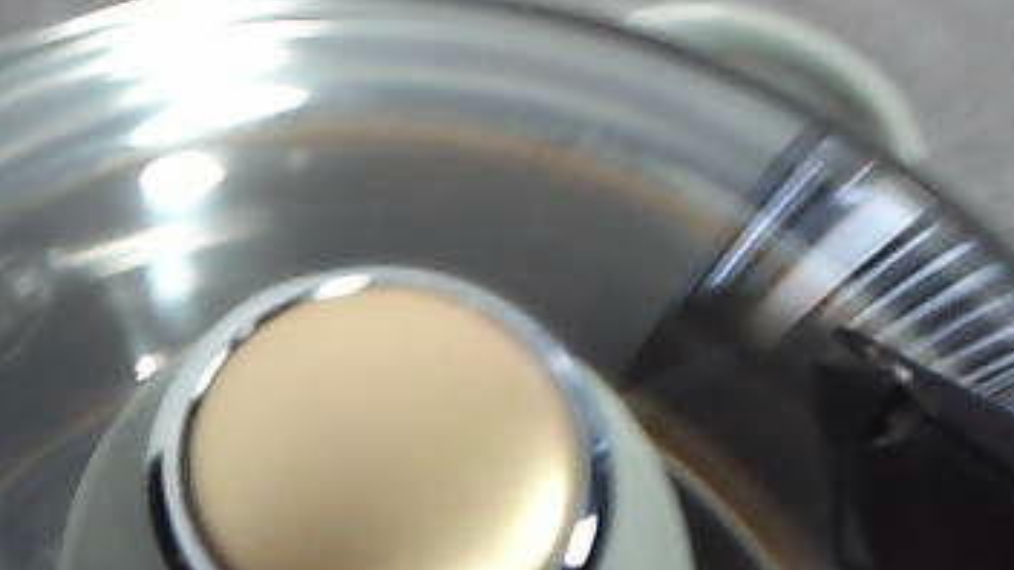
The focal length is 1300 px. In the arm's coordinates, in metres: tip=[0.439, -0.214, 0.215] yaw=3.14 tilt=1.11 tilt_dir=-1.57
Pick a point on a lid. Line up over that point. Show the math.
Lid: at (56, 211)
Spot straight below the gripper: (386, 407)
Gap right in the picture ≈ -0.058 m
Gap up in the picture ≈ 0.073 m
Picture right, in the arm's axes = (cos(yaw), sin(yaw)) = (cos(3.14), sin(3.14)) = (-1.000, 0.002)
Picture up, in the arm's axes = (-sin(yaw), cos(yaw)) = (-0.002, -1.000)
Move = gap right × picture right + gap up × picture up = -0.058 × (-1.000, 0.002) + 0.073 × (-0.002, -1.000) = (0.058, -0.073) m
New position = tip + move = (0.439, -0.214) + (0.058, -0.073) = (0.497, -0.287) m
Length of the move = √(0.058² + (-0.073)²) = 0.093 m
Lined up to begin with (within 0.02 m)? 0.093 ≥ 0.02, so no
